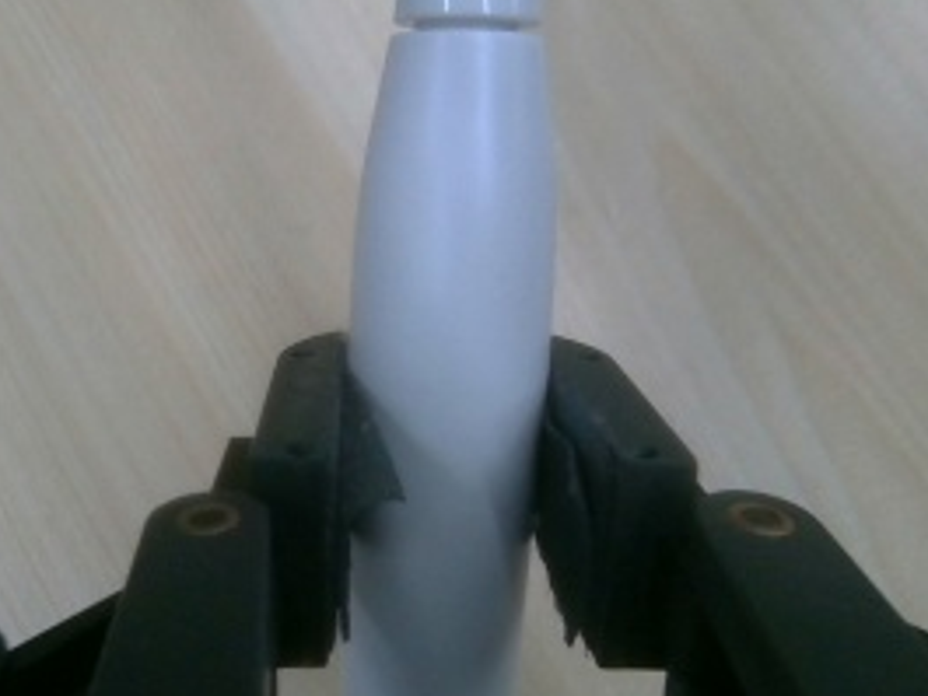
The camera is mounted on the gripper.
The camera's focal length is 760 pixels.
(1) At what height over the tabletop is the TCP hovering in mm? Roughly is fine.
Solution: 60 millimetres
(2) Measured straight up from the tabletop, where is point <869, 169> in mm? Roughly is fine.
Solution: 0 millimetres
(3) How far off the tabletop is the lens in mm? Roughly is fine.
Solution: 172 millimetres
